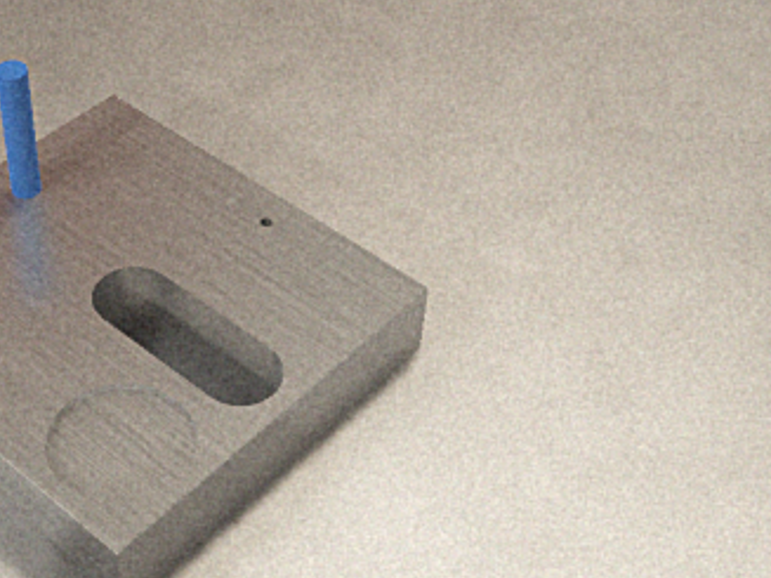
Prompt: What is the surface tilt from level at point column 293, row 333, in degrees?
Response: ~0°

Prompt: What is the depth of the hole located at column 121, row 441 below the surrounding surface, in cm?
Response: ~0.3 centimetres

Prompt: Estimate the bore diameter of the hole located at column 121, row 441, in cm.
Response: ~4.8 centimetres

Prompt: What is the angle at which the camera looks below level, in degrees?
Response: ~45°

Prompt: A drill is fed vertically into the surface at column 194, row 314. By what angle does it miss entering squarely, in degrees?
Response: ~89°

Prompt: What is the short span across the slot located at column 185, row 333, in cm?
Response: ~2.9 centimetres

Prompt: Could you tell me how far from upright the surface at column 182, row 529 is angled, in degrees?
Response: ~0°

